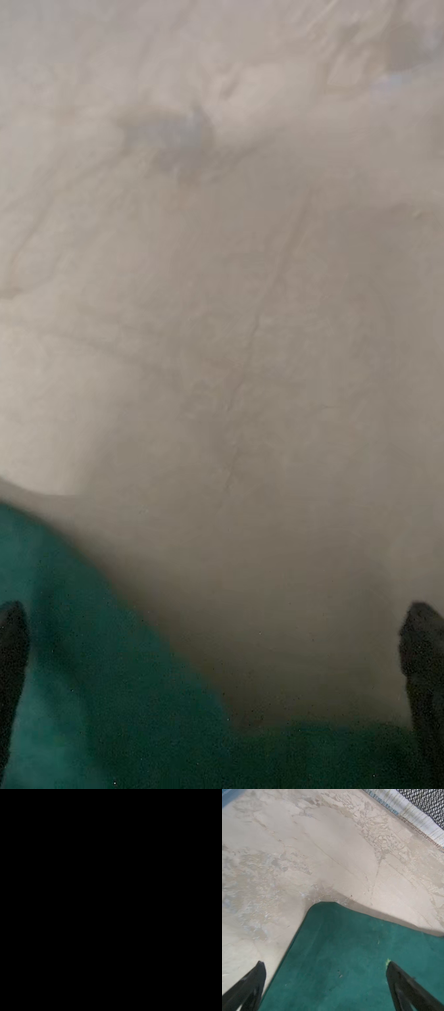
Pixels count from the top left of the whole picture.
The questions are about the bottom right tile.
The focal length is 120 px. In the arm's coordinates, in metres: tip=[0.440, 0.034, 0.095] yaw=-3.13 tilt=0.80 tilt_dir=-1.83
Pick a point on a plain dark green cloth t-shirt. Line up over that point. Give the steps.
Plain dark green cloth t-shirt: pixel (347, 962)
Where the gripper would land: (309, 955)
Gap right in the picture ≈ 0.054 m
Gap up in the picture ≈ -0.011 m
Picture right, in the arm's axes = (cos(yaw), sin(yaw)) = (cos(-3.13), sin(-3.13)) = (-1.000, -0.012)
Picture up, in the arm's axes = (-sin(yaw), cos(yaw)) = (0.012, -1.000)
Move = gap right × picture right + gap up × picture up = 0.054 × (-1.000, -0.012) + (-0.011) × (0.012, -1.000) = (-0.054, 0.010) m
Goal = tip + move = (0.440, 0.034) + (-0.054, 0.010) = (0.386, 0.044) m
Length of the move = √((-0.054)² + 0.010²) = 0.055 m
Lined up before the move (within 0.02 m)? 0.055 ≥ 0.02, so no
